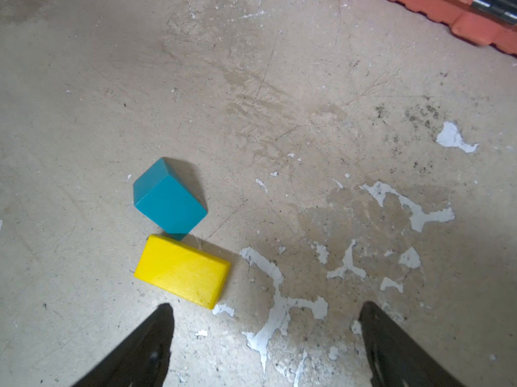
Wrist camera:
Where do I need to move, side to side and up and down, to be pointing at the teal block seen at x=169, y=197 (cm)? Round it. Leave out the unit. Positive means right and down.
(-6, -2)

The gripper needs to line up with the yellow brick seen at x=182, y=269; what side-to-side move does that take (cm)? Round it. Leave out the unit. Count right as positive.
-5

After going 9 centimeters forward, am I still short of the yellow brick seen at x=182, y=269? (yes/no)
No.

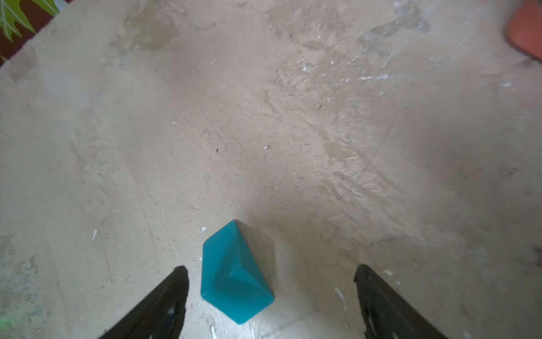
The gripper needs to line up with the teal wedge wood block seen at x=234, y=273; what side-to-side move does that take (cm)? Round it. Leave out the unit. Use signs: + is right.
-2

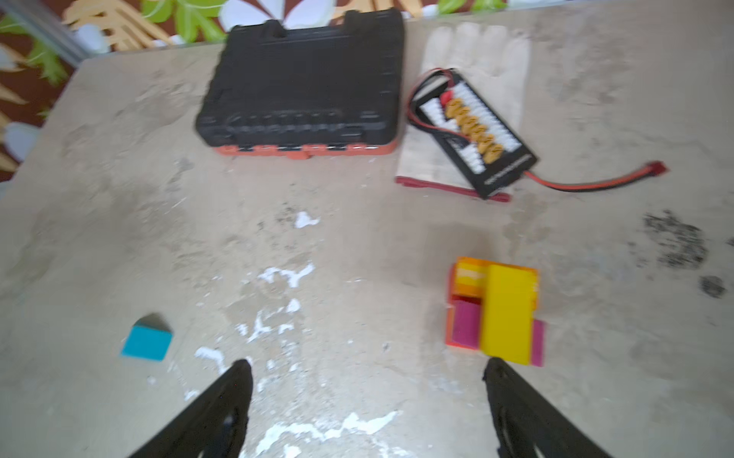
The gripper needs to line up with the teal wedge seen at x=146, y=342; what side-to-side move does that take (cm)? Round it. Leave out the unit. Use signs: + is right.
-24

